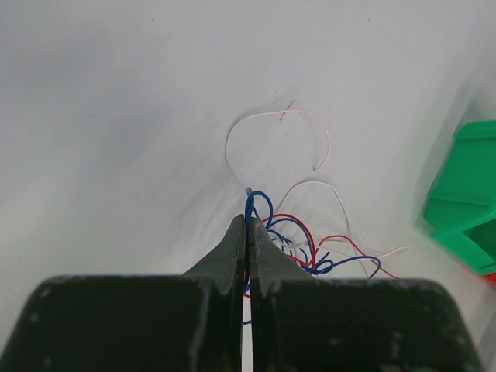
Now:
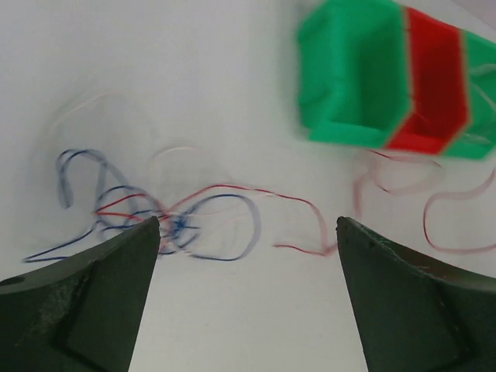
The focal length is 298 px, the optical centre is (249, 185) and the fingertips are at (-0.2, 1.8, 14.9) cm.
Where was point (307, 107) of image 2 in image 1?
[439, 204]
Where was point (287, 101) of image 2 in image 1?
[422, 189]
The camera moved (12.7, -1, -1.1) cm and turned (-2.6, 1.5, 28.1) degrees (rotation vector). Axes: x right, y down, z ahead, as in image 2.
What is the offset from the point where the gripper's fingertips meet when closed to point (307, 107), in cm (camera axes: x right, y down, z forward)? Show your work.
In image 1: (439, 204)
Lens distortion: small
Without the rotation = (439, 204) rotated by (2.6, -1.5, -28.1) degrees = (413, 102)
Shift in x = 413 - 307 = 106 px
Pixels from centre = 413 - 249 = 164 px
Depth = (focal length * move right - pixels from centre * move ahead) / shift = (298 * 12.7 - 164 * (-1.1)) / 106 = (3784.6 - (-180.4)) / 106 = 3965 / 106 = 37.4 cm
Right of the camera = (x - centre x) * depth / focal length = (307 - 249) * 37.4 / 298 = 7.3 cm
Down from the camera = (y - centre y) * depth / focal length = (107 - 185) * 37.4 / 298 = -9.8 cm
From the fingertips = (right, down, depth) - fingertips = (7.3, -9.8, 37.4) - (-0.2, 1.8, 14.9) = (7.5, -11.6, 22.5) cm
Is that point where the fingertips would close? no
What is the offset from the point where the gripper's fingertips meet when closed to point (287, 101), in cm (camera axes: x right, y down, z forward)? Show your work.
In image 1: (422, 189)
Lens distortion: small
Without the rotation = (422, 189) rotated by (2.6, -1.5, -28.1) degrees = (392, 97)
Shift in x = 392 - 287 = 105 px
Pixels from centre = 392 - 249 = 143 px
Depth = (focal length * move right - pixels from centre * move ahead) / shift = (298 * 12.7 - 143 * (-1.1)) / 105 = (3784.6 - (-157.3)) / 105 = 3941.9 / 105 = 37.5 cm
Right of the camera = (x - centre x) * depth / focal length = (287 - 249) * 37.5 / 298 = 4.8 cm
Down from the camera = (y - centre y) * depth / focal length = (101 - 185) * 37.5 / 298 = -10.6 cm
From the fingertips = (right, down, depth) - fingertips = (4.8, -10.6, 37.5) - (-0.2, 1.8, 14.9) = (5.0, -12.4, 22.6) cm
Is that point where the fingertips would close? no
